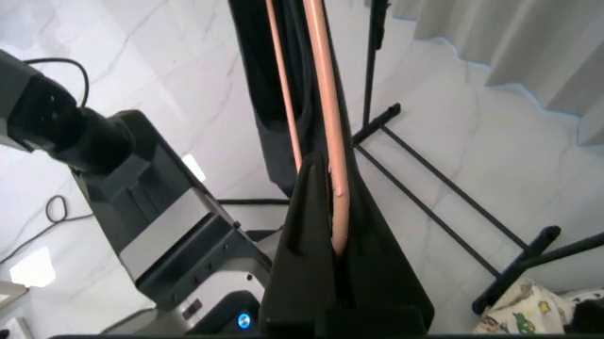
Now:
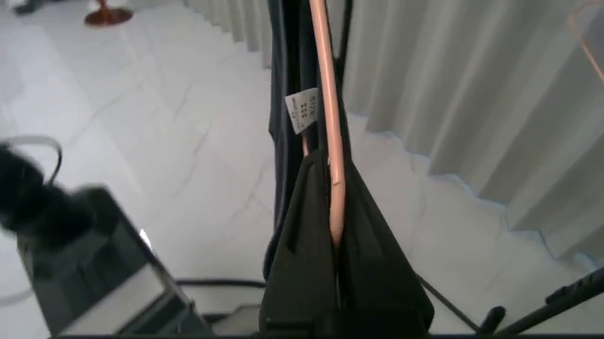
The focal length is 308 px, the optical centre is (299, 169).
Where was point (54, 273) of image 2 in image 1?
[106, 196]
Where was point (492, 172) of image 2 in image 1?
[567, 79]
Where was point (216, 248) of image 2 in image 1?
[258, 169]
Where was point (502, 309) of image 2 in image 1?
[557, 228]
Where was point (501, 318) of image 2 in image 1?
[555, 237]
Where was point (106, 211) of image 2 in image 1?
[144, 135]
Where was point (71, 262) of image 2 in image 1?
[119, 185]
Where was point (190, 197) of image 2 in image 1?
[229, 120]
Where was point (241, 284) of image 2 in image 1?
[284, 203]
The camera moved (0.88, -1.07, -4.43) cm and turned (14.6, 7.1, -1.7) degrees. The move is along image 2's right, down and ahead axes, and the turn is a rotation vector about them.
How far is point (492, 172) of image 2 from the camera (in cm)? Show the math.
Match in image 1: (567, 79)
Lens distortion: small
Corrected for the turn = (567, 79) rotated by (-14.6, -7.1, 1.7) degrees = (500, 171)
Shift in x = 500 − 492 = 8 px, too small to triangulate
Depth ≈ 128.3 cm
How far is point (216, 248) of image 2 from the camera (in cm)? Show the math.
Match in image 1: (258, 169)
Lens distortion: small
Corrected for the turn = (258, 169) rotated by (-14.6, -7.1, 1.7) degrees = (215, 248)
Shift in x = 215 − 216 = -1 px, too small to triangulate
Depth ≈ 126.2 cm
